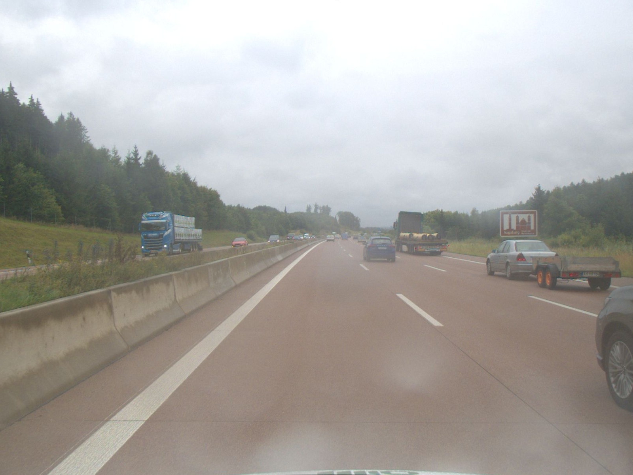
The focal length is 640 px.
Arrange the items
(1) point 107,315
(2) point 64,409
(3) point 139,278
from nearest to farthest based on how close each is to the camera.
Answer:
(2) point 64,409 < (1) point 107,315 < (3) point 139,278

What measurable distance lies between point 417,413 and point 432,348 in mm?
3371

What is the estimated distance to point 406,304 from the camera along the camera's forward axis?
14.3 metres

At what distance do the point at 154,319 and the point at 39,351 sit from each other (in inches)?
153

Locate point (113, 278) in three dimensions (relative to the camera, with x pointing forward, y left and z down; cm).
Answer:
(1064, 334, 65)

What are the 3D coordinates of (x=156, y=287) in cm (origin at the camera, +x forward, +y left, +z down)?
(1050, 260, 78)

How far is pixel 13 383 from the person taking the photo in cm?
549

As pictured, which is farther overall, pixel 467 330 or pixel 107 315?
pixel 467 330

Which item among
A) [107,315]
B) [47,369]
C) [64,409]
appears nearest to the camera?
[64,409]

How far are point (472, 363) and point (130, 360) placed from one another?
4.20 metres

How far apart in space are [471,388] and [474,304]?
846 cm

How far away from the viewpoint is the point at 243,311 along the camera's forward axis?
1298cm

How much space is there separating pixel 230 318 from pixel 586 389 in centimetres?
703

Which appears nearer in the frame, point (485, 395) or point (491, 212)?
point (485, 395)

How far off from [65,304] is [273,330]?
3.99m

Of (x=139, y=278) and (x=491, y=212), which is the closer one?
(x=139, y=278)

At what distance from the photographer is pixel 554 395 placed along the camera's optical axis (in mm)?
6245

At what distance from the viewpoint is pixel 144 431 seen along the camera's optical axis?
4.97m

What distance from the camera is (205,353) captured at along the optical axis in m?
8.35

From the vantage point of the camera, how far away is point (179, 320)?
1117 centimetres

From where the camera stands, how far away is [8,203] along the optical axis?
247ft

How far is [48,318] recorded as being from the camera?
20.9 ft

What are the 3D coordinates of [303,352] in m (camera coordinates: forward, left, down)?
(8.60, 0.17, 1.47)
